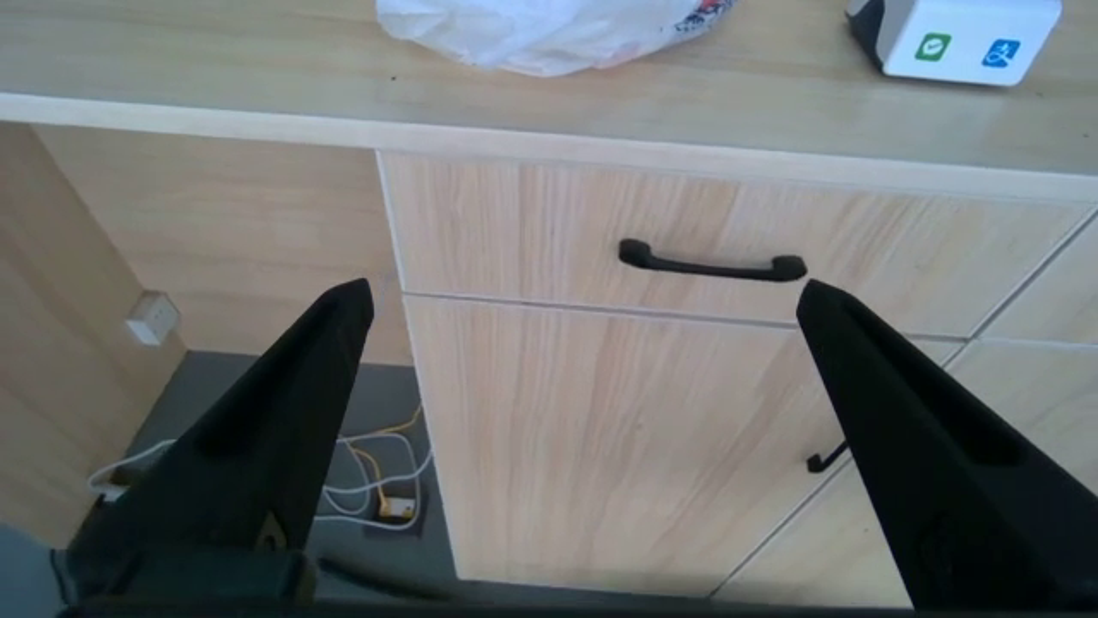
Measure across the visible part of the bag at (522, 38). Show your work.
Actual size ~ 19.0 cm
Edge pixels: (398, 38), (690, 38)
Apparent size = 690 - 398 = 292 px
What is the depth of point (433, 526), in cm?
110.9
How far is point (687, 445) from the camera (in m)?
0.56
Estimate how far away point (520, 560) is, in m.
0.87
